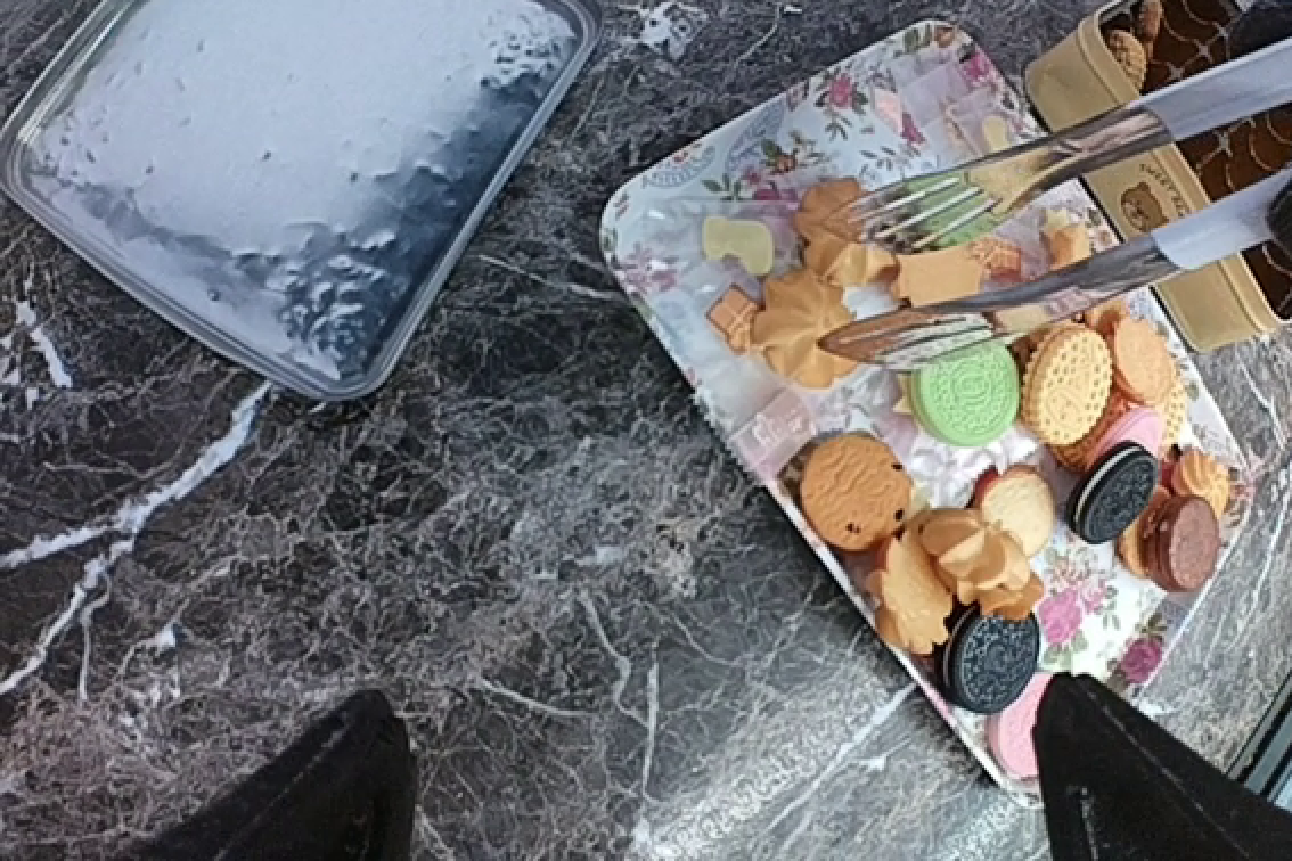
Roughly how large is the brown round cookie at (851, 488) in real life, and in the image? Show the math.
Real size: about 3.8 cm
Edge pixels: (823, 445), (884, 536)
Size in pixels = sqrt((884 - 823)^2 + (536 - 445)^2) = 110 px
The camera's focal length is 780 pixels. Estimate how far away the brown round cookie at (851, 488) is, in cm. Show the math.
Distance from the camera = focal length * real size / size in pixels = 780 * 3.8 / 110 = 26.9 cm
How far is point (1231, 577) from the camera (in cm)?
33.2
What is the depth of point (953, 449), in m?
0.29
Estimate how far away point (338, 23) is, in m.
0.26
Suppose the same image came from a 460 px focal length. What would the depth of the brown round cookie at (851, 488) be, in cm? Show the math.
Distance from the camera = focal length * real size / size in pixels = 460 * 3.8 / 110 = 15.9 cm
